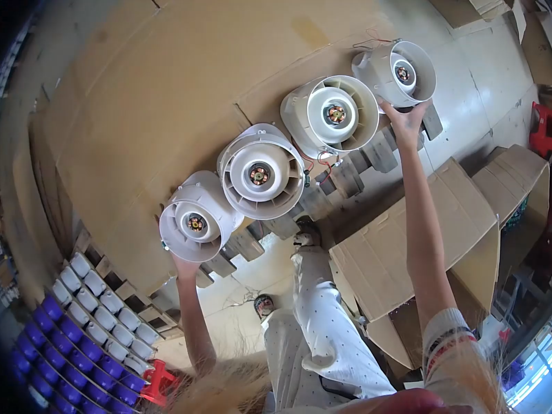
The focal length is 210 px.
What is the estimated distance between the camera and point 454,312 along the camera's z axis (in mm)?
160

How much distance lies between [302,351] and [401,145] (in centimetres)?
54.0

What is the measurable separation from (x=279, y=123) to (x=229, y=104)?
95 mm

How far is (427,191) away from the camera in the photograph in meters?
0.299

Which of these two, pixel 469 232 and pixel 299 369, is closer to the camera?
pixel 469 232

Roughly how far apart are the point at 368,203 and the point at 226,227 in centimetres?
56.6

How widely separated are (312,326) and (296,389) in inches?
7.68

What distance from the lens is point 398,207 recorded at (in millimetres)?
451

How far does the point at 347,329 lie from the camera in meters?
0.362

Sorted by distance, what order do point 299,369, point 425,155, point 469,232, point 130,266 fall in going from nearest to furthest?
point 469,232 → point 299,369 → point 130,266 → point 425,155

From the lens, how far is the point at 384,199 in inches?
26.96

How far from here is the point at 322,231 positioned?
804 millimetres

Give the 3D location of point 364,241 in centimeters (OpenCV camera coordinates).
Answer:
(20.7, 8.1, 46.6)

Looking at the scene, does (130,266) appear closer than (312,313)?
No

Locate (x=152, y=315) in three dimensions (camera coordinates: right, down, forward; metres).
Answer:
(-0.677, 0.576, 0.887)

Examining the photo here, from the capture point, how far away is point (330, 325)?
0.366 metres

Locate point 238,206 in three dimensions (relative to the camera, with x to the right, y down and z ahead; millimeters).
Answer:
(-64, -1, 355)

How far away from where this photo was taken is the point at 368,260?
0.450 m

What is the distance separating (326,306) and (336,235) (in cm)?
40.7

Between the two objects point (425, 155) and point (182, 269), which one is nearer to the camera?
point (182, 269)

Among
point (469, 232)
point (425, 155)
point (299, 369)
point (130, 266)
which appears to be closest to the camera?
point (469, 232)

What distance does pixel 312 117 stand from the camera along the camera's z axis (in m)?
0.297

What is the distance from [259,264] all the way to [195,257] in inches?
21.18
